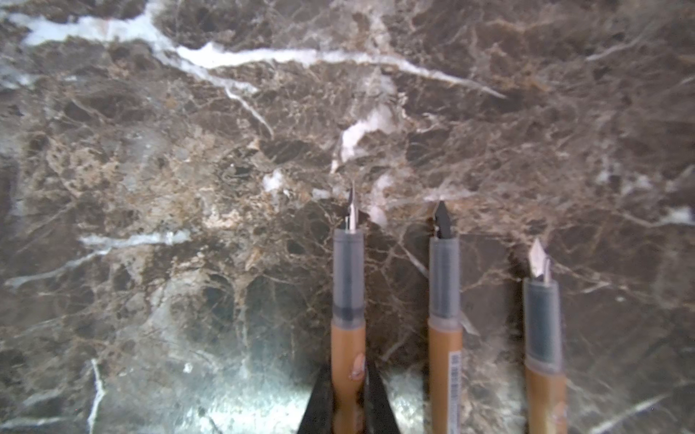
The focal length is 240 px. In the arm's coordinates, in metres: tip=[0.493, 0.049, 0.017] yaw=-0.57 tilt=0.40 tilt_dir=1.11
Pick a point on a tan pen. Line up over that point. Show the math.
Tan pen: at (445, 332)
Going straight down, the gripper lands at: (342, 356)
Gap right in the picture: about 0.037 m
Gap up in the picture: about 0.011 m
Picture right, in the arm's axes = (cos(yaw), sin(yaw)) = (cos(-0.57), sin(-0.57)) = (0.842, -0.540)
Picture up, in the arm's axes = (-sin(yaw), cos(yaw)) = (0.540, 0.842)
Move = gap right * picture right + gap up * picture up = 0.037 * (0.842, -0.540) + 0.011 * (0.540, 0.842) = (0.037, -0.011) m
New position = tip + move = (0.493, 0.049) + (0.037, -0.011) = (0.530, 0.038) m
Distance to move = sqrt(0.037^2 + (-0.011)^2) = 0.039 m
Lined up to begin with (within 0.02 m)? 0.039 >= 0.02, so no
